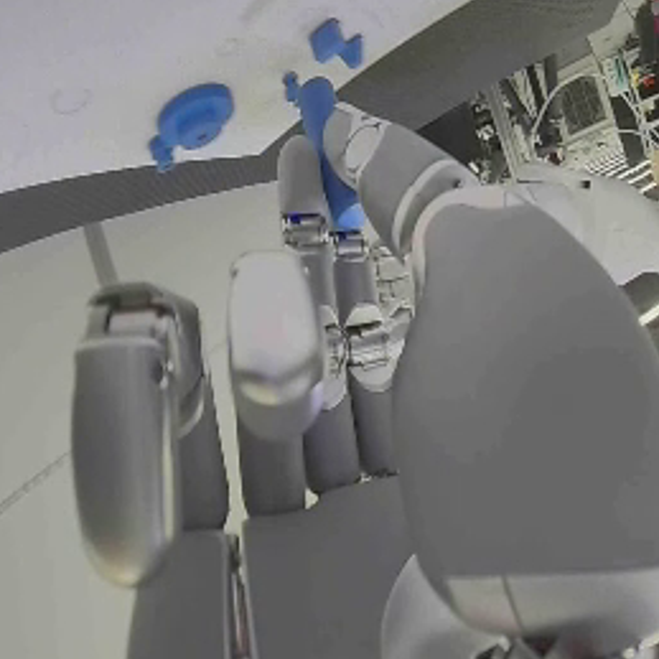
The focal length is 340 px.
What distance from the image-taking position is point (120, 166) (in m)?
0.26

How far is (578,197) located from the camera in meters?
0.28

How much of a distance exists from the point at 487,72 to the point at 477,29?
186 millimetres

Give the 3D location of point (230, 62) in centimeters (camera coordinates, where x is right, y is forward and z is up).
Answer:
(-7.7, 20.8, 14.4)

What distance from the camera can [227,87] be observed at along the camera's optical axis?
0.24 m

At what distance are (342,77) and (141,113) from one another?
0.19 meters

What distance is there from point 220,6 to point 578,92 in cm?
296.0

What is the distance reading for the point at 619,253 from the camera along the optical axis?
286mm

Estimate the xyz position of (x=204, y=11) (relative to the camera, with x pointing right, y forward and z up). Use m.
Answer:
(-0.079, 0.154, 0.136)

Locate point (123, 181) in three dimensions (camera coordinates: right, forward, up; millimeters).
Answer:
(-206, 297, 105)

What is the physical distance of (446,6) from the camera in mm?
223

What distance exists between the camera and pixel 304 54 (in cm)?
23.0

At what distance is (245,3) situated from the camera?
0.16 m

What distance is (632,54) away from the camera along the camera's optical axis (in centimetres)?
193.6

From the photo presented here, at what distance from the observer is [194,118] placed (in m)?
0.23
